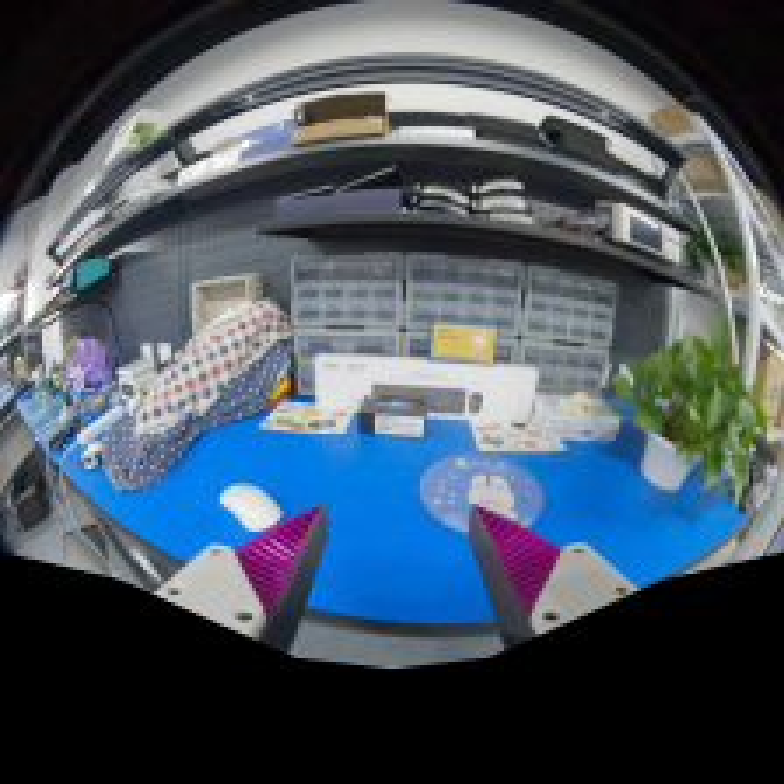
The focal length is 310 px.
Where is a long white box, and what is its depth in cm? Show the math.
Pixel: (505, 393)
Edges: (315, 380), (535, 396)
Apparent size = √((535 − 315)² + (396 − 380)²) = 221 px
Real size ≈ 53.3 cm
Depth = focal length × real size / apparent size = 310 × 53.3 / 221 = 74.8 cm
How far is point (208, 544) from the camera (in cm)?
33.2
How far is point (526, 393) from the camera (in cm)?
68.1
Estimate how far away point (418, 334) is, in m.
0.725
